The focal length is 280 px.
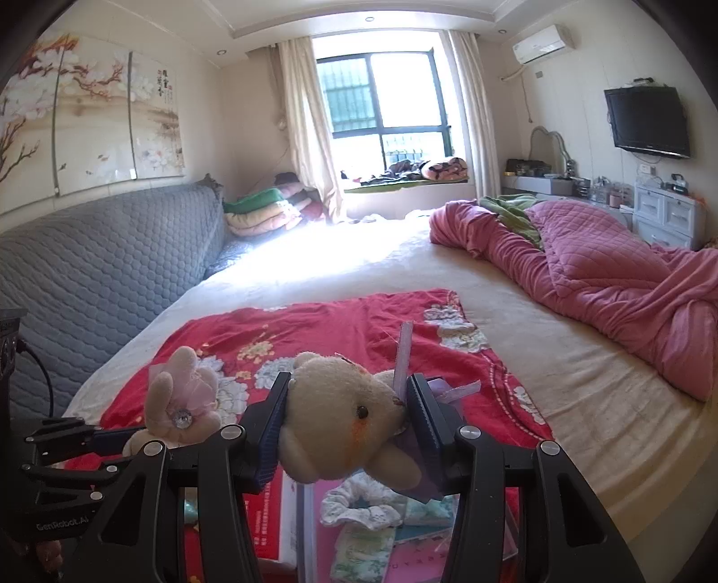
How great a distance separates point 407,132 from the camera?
3.101 m

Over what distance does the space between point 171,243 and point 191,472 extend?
148.2 centimetres

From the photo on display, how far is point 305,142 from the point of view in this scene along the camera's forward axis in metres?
2.373

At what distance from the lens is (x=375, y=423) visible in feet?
0.317

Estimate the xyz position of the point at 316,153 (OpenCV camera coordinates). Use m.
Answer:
(-0.366, -1.517, 2.417)

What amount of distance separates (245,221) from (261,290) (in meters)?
1.135

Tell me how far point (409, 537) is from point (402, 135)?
3908 millimetres

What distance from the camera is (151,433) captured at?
5.30 inches

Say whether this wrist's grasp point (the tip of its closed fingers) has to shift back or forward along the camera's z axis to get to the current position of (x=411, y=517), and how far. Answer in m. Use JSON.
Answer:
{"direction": "forward", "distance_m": 0.097}

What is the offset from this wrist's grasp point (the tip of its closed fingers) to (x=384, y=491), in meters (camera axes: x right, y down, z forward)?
(0.034, 0.171, 0.132)

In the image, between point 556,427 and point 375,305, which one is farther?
point 375,305

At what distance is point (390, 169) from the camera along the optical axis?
3.193 metres

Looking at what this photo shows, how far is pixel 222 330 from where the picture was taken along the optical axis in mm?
734

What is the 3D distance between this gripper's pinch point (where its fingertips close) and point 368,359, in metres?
0.419

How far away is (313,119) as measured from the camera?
2283 millimetres

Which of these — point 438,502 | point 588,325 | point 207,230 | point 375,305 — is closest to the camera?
point 438,502

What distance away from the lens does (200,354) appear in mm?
651

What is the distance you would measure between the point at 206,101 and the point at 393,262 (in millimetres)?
2537

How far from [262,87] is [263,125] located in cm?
49.2

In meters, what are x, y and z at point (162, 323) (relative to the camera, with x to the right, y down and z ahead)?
(-0.733, 0.063, 0.880)

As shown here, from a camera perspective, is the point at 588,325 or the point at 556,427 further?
the point at 588,325

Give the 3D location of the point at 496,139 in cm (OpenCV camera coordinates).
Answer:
(163.4, -192.9, 244.6)

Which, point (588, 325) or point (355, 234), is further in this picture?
point (355, 234)

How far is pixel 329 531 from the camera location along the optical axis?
0.801 ft

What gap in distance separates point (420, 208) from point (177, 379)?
10.053 feet

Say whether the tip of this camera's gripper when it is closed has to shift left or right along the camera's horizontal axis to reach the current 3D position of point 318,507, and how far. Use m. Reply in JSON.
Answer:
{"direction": "left", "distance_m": 0.044}

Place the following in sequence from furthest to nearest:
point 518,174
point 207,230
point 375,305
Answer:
point 518,174 → point 207,230 → point 375,305
